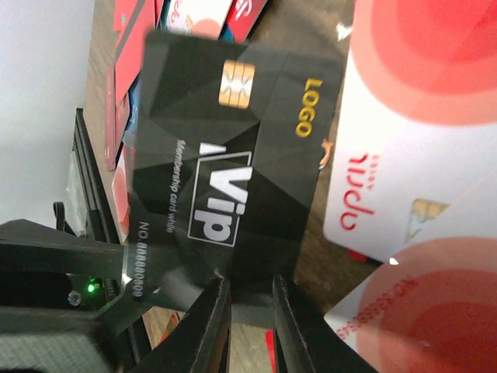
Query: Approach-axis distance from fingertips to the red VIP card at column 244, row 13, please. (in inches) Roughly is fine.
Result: 2
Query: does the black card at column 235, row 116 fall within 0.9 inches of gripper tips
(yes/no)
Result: no
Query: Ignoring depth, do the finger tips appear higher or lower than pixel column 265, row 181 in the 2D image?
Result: lower
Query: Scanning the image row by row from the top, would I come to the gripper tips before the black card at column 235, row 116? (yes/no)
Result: no
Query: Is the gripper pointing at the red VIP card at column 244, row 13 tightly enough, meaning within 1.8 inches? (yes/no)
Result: no
